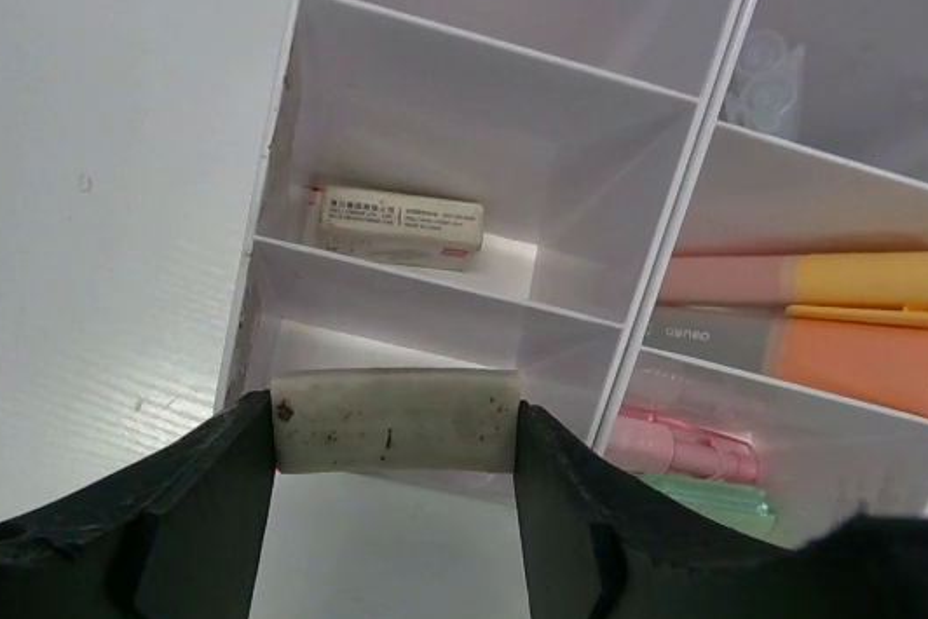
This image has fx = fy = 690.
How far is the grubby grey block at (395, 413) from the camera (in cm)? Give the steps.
Actual span ≈ 2.1 cm
Edge pixels: (395, 368), (395, 469)
Span in the image = 469 - 368 = 101 px
Distance = focal length × actual span / span in the image = 690 × 2.1 / 101 = 14.3 cm
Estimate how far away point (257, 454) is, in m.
0.13
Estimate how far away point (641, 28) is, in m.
0.19
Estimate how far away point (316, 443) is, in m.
0.14
